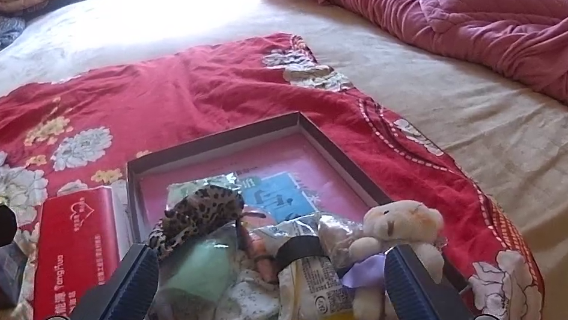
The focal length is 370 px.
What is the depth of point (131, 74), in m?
0.697
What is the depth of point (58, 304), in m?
0.196
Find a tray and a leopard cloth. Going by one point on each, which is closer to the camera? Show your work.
Tray: at (222, 145), depth: about 44.9 cm
Leopard cloth: at (198, 215), depth: about 27.9 cm
Comparison: 27.9 < 44.9
Answer: leopard cloth
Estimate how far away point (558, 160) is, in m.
0.388
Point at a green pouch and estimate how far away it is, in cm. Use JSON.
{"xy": [201, 263], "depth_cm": 25.1}
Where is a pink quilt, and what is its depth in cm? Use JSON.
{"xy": [511, 22], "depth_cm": 60.8}
